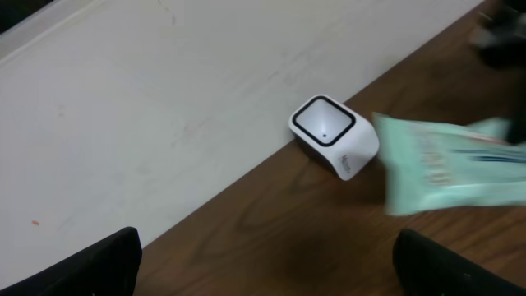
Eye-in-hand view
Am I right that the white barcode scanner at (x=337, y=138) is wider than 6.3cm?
yes
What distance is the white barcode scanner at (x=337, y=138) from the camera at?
~40cm
